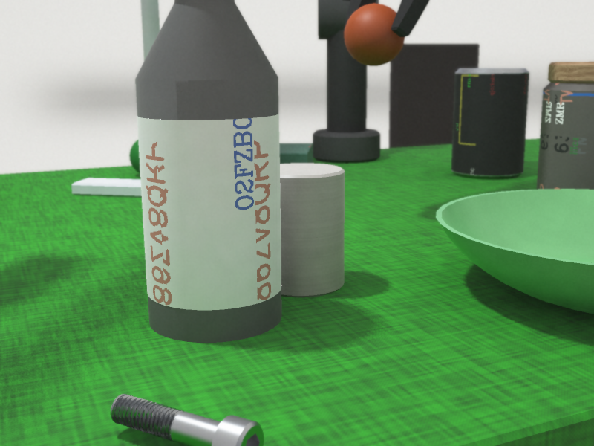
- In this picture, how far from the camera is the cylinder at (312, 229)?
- 361 millimeters
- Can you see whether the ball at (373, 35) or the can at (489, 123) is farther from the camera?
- the can
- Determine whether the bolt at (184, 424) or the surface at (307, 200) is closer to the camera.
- the bolt at (184, 424)
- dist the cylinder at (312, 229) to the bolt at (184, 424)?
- 160 millimeters
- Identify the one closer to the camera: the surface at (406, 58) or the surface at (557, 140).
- the surface at (557, 140)
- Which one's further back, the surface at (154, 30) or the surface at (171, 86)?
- the surface at (154, 30)
